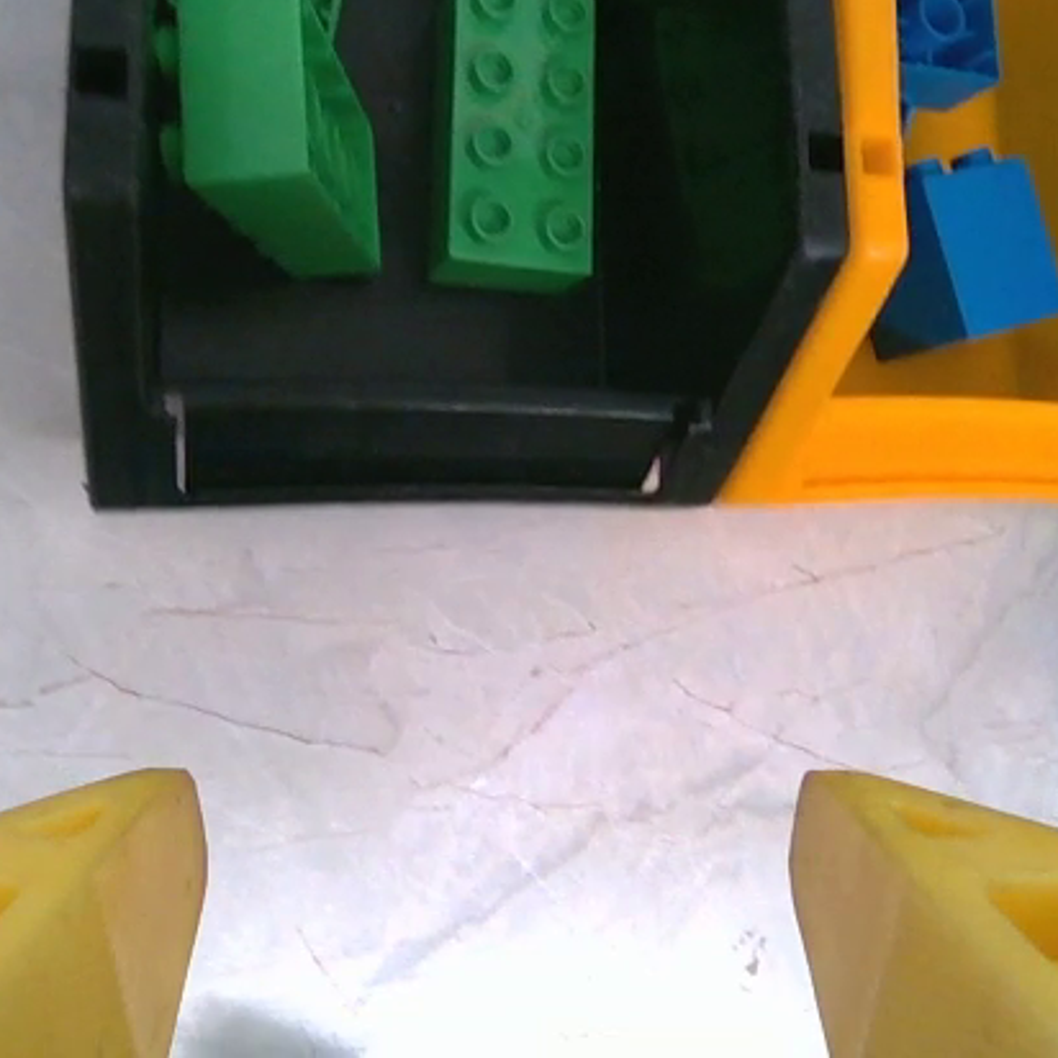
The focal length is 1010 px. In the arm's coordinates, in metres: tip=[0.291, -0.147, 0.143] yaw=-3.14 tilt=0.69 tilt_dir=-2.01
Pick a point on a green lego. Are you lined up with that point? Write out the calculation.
Green lego: at (276, 127)
Where the gripper would land if lowered straight down: (297, 704)
Gap right in the image ≈ -0.016 m
Gap up in the image ≈ 0.090 m
Image right, in the arm's axes = (cos(yaw), sin(yaw)) = (cos(-3.14), sin(-3.14)) = (-1.000, -0.002)
Image up, in the arm's axes = (-sin(yaw), cos(yaw)) = (0.002, -1.000)
Move = gap right * image right + gap up * image up = -0.016 * (-1.000, -0.002) + 0.090 * (0.002, -1.000) = (0.016, -0.090) m
Target = tip + move = (0.291, -0.147) + (0.016, -0.090) = (0.307, -0.237) m
Length of the move = sqrt(0.016^2 + (-0.090)^2) = 0.091 m
Lined up (within 0.02 m)? 0.091 >= 0.02, so no
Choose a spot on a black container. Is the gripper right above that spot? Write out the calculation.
Black container: at (240, 383)
Where the gripper would land if lowered straight down: (297, 704)
Gap right in the image ≈ -0.018 m
Gap up in the image ≈ 0.057 m
Image right, in the arm's axes = (cos(yaw), sin(yaw)) = (cos(-3.14), sin(-3.14)) = (-1.000, -0.002)
Image up, in the arm's axes = (-sin(yaw), cos(yaw)) = (0.002, -1.000)
Move = gap right * image right + gap up * image up = -0.018 * (-1.000, -0.002) + 0.057 * (0.002, -1.000) = (0.018, -0.057) m
Target = tip + move = (0.291, -0.147) + (0.018, -0.057) = (0.309, -0.204) m
Length of the move = sqrt(0.018^2 + (-0.057)^2) = 0.060 m
Lined up (within 0.02 m)? 0.060 >= 0.02, so no
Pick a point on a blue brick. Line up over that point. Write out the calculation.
Blue brick: at (982, 268)
Where the gripper would land if lowered straight down: (297, 704)
Gap right in the image ≈ 0.147 m
Gap up in the image ≈ 0.095 m
Image right, in the arm's axes = (cos(yaw), sin(yaw)) = (cos(-3.14), sin(-3.14)) = (-1.000, -0.002)
Image up, in the arm's axes = (-sin(yaw), cos(yaw)) = (0.002, -1.000)
Move = gap right * image right + gap up * image up = 0.147 * (-1.000, -0.002) + 0.095 * (0.002, -1.000) = (-0.147, -0.095) m
Target = tip + move = (0.291, -0.147) + (-0.147, -0.095) = (0.144, -0.242) m
Length of the move = sqrt((-0.147)^2 + (-0.095)^2) = 0.175 m
Lined up before moving (within 0.02 m)? 0.175 >= 0.02, so no
